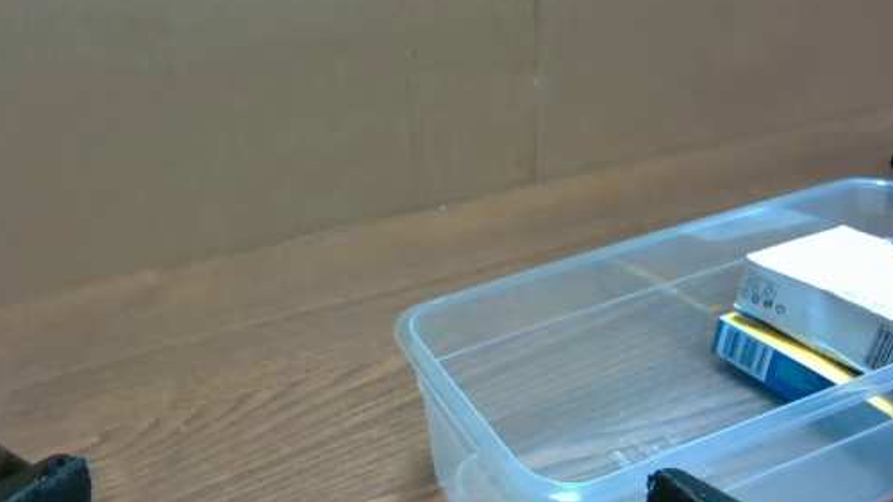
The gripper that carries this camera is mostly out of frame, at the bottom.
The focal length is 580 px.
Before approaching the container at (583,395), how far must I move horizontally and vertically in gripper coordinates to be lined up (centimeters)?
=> Right 13.3 cm / down 14.5 cm.
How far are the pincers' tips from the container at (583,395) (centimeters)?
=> 29.4 cm.
